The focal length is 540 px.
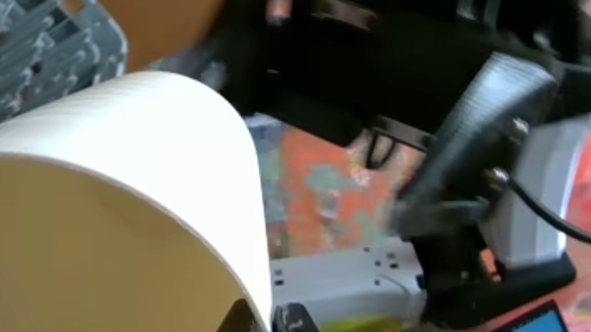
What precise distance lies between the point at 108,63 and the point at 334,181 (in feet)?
1.885

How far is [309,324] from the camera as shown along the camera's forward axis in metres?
0.084

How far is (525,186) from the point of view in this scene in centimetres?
37.4

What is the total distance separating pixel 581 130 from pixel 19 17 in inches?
23.38

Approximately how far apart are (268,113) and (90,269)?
14.6 cm

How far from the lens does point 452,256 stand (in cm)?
47.7

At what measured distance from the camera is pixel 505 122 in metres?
0.188

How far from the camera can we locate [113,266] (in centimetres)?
13.4

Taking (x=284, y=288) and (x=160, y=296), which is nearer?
(x=160, y=296)

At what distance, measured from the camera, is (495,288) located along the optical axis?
464mm

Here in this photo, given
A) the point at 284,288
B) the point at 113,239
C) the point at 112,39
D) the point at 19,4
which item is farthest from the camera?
the point at 112,39

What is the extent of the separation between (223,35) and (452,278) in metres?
0.337

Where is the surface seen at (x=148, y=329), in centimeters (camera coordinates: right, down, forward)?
(-3.7, 4.0, 13.5)

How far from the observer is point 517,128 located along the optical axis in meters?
0.195

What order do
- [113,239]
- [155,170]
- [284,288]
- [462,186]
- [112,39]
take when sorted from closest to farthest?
[155,170] → [113,239] → [462,186] → [284,288] → [112,39]

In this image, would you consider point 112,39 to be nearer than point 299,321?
No

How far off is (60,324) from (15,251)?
21 millimetres

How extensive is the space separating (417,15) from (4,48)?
0.530 m

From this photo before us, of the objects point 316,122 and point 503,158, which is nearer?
point 503,158

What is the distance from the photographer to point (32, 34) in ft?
2.035

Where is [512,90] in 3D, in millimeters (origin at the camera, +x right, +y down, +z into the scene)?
(73, -26, 184)

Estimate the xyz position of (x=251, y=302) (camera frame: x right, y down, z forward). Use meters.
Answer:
(-0.006, 0.020, 0.079)

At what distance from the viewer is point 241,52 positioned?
22.7 centimetres
